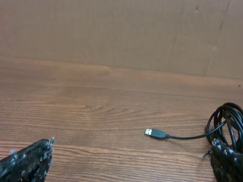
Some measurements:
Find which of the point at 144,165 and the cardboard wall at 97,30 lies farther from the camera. Looks like the cardboard wall at 97,30.
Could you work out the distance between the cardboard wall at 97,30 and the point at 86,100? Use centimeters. It comes to 26.6 centimetres.
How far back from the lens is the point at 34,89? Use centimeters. That's 45.2 centimetres.
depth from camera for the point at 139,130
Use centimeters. Maybe 34.2 centimetres.
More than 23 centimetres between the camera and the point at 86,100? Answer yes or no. yes
